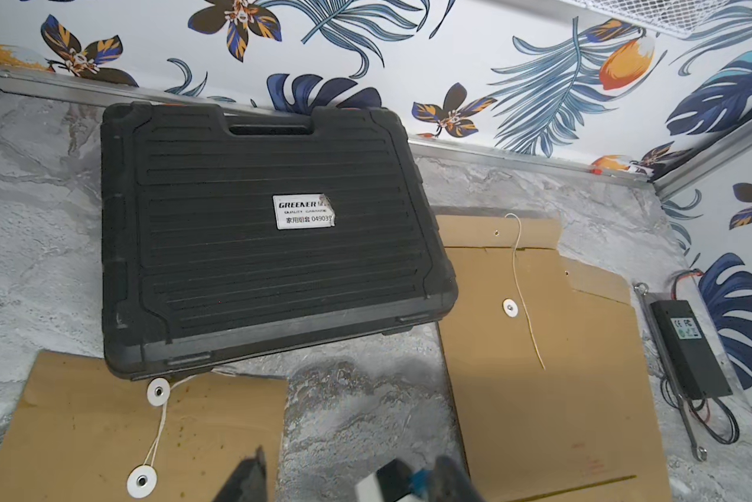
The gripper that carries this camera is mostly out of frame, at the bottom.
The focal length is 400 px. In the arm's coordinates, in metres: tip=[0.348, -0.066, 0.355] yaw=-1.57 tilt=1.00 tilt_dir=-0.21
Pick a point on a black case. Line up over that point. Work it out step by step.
Black case: at (223, 287)
Going straight down, the gripper lands at: (244, 486)
Error right in the image ≈ -0.044 m
Error up in the image ≈ 0.156 m
Image right, in the arm's axes = (cos(yaw), sin(yaw)) = (cos(-1.57), sin(-1.57)) = (0.001, -1.000)
Image up, in the arm's axes = (-sin(yaw), cos(yaw)) = (1.000, 0.001)
Move = error right × image right + error up × image up = -0.044 × (0.001, -1.000) + 0.156 × (1.000, 0.001) = (0.156, 0.044) m
Target = tip + move = (0.348, -0.066) + (0.156, 0.044) = (0.504, -0.022) m
Length of the move = √(0.156² + 0.044²) = 0.162 m
Lined up to begin with (within 0.02 m)? 0.162 ≥ 0.02, so no
